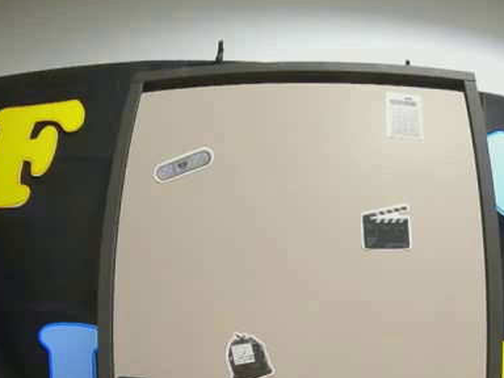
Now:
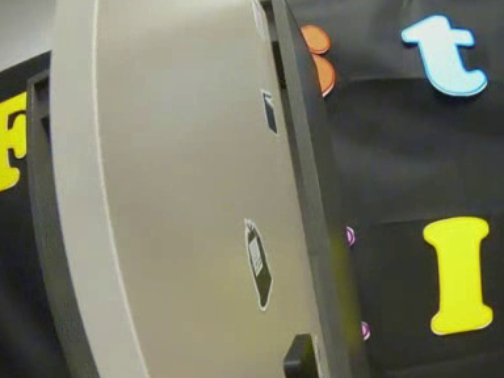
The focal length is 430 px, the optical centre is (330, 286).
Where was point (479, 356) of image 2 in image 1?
out of view
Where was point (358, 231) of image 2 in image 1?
hidden
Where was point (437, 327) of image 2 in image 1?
out of view
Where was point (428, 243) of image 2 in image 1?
hidden
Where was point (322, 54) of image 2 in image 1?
hidden
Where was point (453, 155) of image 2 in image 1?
hidden
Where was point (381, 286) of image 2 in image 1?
out of view
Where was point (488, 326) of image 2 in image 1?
out of view
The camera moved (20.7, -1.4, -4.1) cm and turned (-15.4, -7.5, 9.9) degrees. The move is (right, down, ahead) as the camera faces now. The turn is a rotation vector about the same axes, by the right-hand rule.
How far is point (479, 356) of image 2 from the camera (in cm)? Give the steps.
In image 1: out of view, so can't triangulate
Estimated depth ≈ 100.5 cm
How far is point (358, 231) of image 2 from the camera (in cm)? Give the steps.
In image 1: hidden, so can't triangulate
Estimated depth ≈ 93.7 cm
